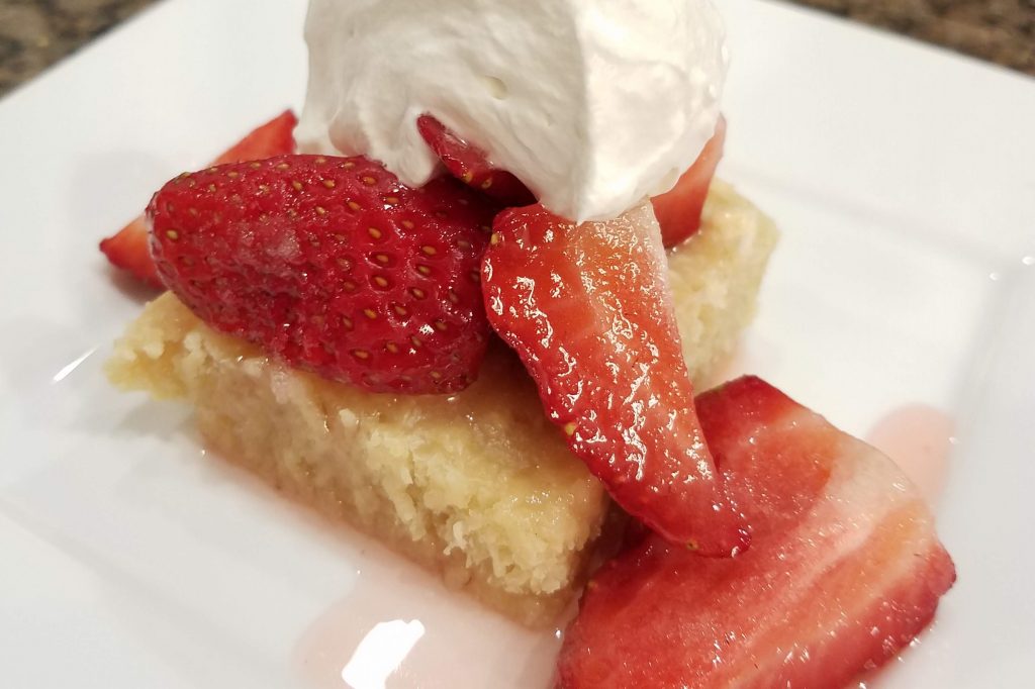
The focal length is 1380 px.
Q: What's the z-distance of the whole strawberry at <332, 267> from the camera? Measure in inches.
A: 6.0 inches or so.
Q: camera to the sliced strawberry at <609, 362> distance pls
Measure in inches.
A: Depth: 5.9 inches.
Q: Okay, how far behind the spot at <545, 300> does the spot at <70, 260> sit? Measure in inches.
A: It's 1.8 inches farther away.
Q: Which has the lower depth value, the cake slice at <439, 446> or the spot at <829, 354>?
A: The cake slice at <439, 446> is closest.
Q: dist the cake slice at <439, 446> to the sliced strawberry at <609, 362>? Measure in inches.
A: ~0.9 inches
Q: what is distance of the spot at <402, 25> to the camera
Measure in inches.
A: Roughly 6.1 inches from the viewpoint.
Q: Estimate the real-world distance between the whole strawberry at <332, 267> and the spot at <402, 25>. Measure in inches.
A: About 1.1 inches.
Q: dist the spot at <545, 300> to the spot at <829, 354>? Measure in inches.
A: My estimate is 2.5 inches.
